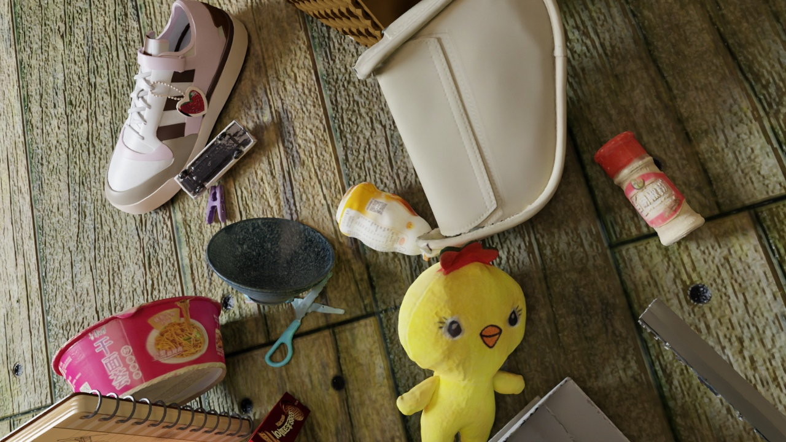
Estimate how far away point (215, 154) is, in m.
0.69
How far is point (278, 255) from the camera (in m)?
0.60
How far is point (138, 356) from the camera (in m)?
0.57
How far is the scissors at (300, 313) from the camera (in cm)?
65.4
